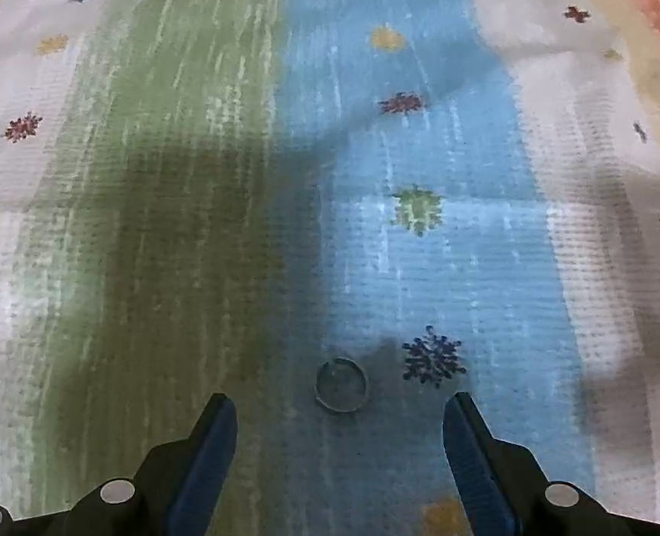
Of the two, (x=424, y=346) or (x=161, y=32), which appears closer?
(x=424, y=346)

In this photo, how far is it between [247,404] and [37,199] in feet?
0.416

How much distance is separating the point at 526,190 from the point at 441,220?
4.6 cm

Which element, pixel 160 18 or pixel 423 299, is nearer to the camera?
pixel 423 299

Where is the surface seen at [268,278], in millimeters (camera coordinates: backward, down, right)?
(-168, 4, -22)

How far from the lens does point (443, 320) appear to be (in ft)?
0.544

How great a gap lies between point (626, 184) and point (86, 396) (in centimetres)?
25.4

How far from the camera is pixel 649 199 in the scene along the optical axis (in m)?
0.195

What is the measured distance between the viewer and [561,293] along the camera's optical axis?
6.78 inches

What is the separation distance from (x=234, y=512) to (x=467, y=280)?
11.8cm

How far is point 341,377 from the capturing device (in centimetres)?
15.5

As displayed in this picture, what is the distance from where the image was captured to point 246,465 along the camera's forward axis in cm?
14.0

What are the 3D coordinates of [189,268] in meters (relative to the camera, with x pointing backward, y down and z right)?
(-0.167, 0.000, -0.052)

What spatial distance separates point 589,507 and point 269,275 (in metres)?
0.129

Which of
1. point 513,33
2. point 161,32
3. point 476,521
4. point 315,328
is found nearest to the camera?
point 476,521

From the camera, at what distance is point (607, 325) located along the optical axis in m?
0.167

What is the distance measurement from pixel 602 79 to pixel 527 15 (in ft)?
0.230

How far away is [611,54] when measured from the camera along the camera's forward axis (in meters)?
0.237

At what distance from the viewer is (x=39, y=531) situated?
6.5 centimetres

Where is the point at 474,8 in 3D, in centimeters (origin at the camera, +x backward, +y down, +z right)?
(-25.2, -16.5, 9.0)

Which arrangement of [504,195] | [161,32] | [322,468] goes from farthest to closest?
[161,32] > [504,195] > [322,468]

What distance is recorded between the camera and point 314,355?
0.518ft

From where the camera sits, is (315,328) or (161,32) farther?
(161,32)
